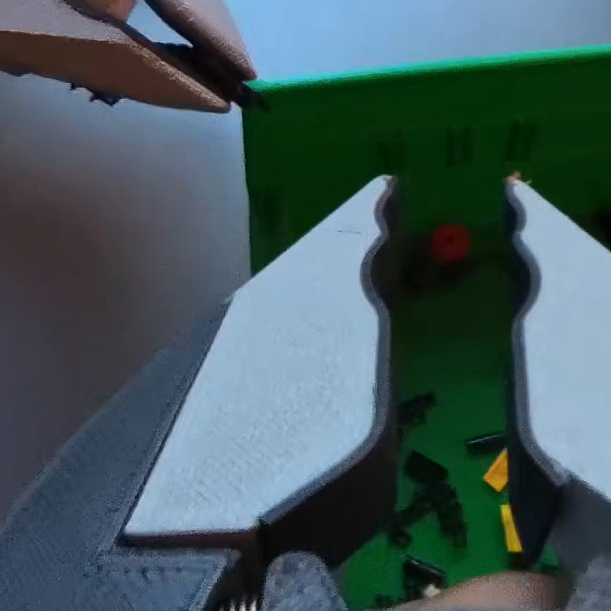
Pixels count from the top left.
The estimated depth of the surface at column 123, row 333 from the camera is 287 mm.
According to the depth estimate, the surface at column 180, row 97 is 153 mm from the camera.
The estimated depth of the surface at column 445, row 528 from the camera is 232 mm.
